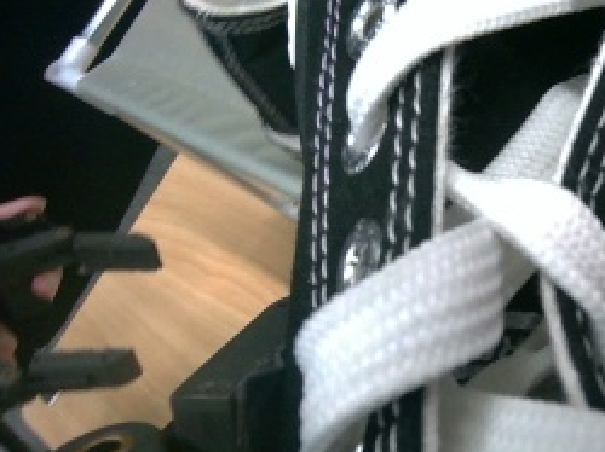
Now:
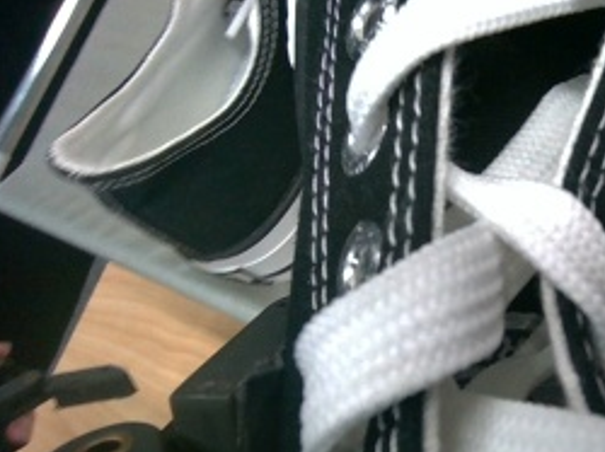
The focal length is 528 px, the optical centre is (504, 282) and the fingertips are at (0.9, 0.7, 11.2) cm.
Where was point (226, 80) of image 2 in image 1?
out of view
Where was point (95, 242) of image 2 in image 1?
[175, 127]
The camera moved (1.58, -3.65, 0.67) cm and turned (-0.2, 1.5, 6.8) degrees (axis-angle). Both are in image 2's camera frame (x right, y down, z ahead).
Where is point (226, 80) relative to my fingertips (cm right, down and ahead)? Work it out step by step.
In image 1: out of view, so can't triangulate
Depth by eye ≈ 19.6 cm
Right of the camera = (x - centre x) · depth / focal length = (226 - 504) · 19.6 / 528 = -10.3 cm
Down from the camera = (y - centre y) · depth / focal length = (80 - 282) · 19.6 / 528 = -7.5 cm
Offset = (right, down, depth) - fingertips = (-10.3, -7.5, 19.6) - (0.9, 0.7, 11.2) = (-11.2, -8.2, 8.4) cm
Between the fingers? no
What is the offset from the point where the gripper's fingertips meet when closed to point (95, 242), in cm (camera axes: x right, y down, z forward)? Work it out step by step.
In image 1: (175, 127)
Lens distortion: small
Without the rotation = (175, 127) rotated by (0.2, -1.5, -6.8) degrees = (139, 164)
Shift in y = 164 - 242 = -78 px
Pixels from centre = 164 - 282 = -118 px
Depth = (focal length · move down - pixels from centre · move ahead) / shift = (528 · (-3.65) - (-118) · 0.67) / (-78) = (-1927.2 - (-79.06)) / (-78) = -1848.14 / (-78) = 23.7 cm
Right of the camera ≈ -18.6 cm
Down from the camera ≈ -1.8 cm
Offset = (right, down, depth) - fingertips = (-18.6, -1.8, 23.7) - (0.9, 0.7, 11.2) = (-19.5, -2.5, 12.5) cm
Between the fingers? no
